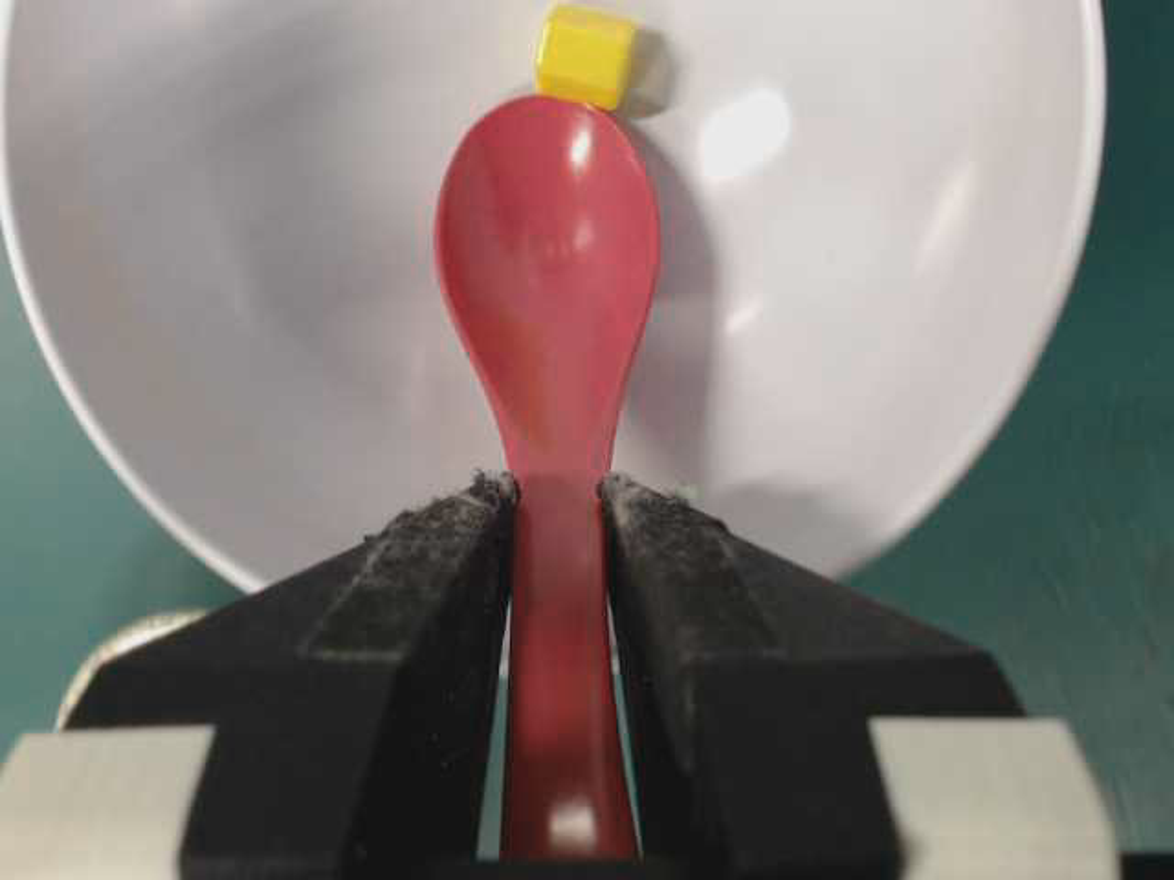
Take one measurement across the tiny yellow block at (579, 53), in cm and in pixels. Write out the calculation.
Real size ≈ 1.6 cm
Endpoints: (539, 44), (630, 66)
Size in pixels = √((630 − 539)² + (66 − 44)²) = 94 px
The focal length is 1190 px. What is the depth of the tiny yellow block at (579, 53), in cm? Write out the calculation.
Distance = focal length × real size / size in pixels = 1190 × 1.6 / 94 = 20.3 cm
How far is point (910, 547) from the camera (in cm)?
21.9
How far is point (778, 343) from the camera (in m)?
0.192
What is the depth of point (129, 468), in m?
0.168
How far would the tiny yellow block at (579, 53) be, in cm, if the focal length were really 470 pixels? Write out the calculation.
Distance = focal length × real size / size in pixels = 470 × 1.6 / 94 = 8.0 cm
